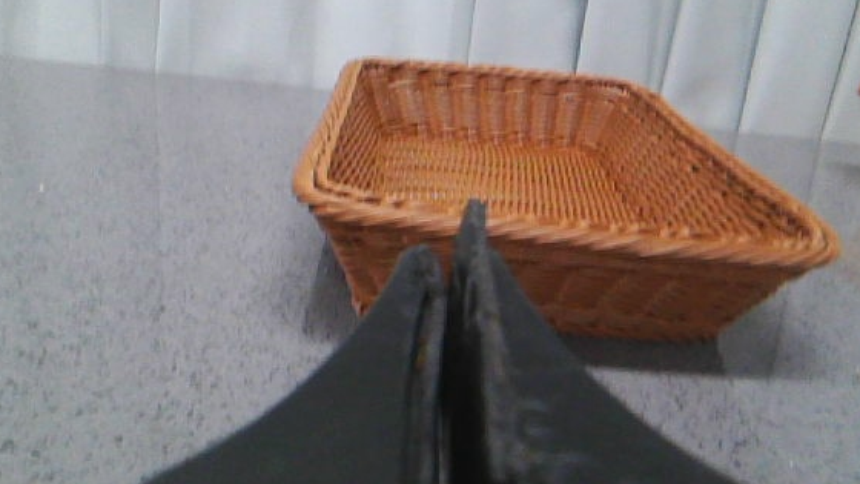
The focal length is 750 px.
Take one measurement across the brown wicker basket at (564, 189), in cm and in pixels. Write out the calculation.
Physical span ≈ 24.1 cm
Edges: (293, 177), (830, 228)
Span in the image = √((830 - 293)² + (228 - 177)²) = 539 px
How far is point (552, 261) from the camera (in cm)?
31.4
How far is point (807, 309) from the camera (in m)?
0.413
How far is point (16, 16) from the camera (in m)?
0.754
